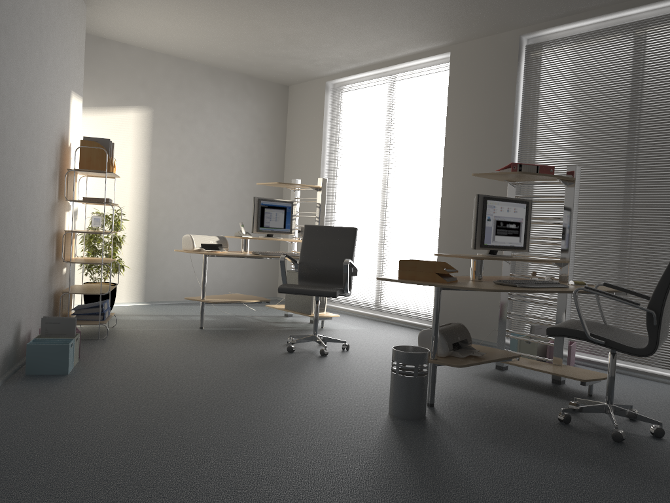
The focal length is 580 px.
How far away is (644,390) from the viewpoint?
412 centimetres

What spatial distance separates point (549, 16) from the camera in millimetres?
5094

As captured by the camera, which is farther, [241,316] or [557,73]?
[241,316]

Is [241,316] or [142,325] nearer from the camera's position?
[142,325]

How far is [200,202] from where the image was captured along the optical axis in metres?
7.33

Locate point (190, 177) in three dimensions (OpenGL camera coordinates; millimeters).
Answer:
(-1795, 916, -7220)

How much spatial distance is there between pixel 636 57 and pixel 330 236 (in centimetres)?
289

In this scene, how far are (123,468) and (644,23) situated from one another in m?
4.87

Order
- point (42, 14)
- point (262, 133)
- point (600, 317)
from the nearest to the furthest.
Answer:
point (42, 14) → point (600, 317) → point (262, 133)

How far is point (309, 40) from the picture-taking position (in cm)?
610

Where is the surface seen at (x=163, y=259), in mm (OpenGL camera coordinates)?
(-2080, -99, -7054)

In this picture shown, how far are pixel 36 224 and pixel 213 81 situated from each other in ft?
12.6

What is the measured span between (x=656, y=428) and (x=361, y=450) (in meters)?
1.65

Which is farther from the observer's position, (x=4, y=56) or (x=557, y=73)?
(x=557, y=73)

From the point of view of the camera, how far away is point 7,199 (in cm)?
339

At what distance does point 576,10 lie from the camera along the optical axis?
16.1 feet

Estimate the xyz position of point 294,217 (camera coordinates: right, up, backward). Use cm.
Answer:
(-44, 36, -628)

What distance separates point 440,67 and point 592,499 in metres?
4.91

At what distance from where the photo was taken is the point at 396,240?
6.61 m

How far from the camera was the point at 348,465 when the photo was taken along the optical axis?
8.15 feet

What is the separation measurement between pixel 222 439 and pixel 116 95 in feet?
16.6

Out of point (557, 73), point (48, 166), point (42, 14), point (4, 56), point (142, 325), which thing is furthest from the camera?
point (142, 325)

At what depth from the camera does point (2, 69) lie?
319 centimetres
